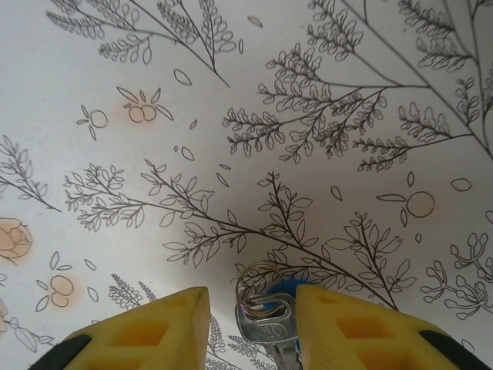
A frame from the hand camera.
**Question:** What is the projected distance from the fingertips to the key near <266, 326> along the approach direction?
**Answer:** 0.008 meters ahead.

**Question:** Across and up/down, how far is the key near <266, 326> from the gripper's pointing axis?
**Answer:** It's 0.006 meters to the right and 0.022 meters down in the gripper's frame.

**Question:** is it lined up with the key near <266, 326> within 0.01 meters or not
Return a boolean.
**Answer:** false

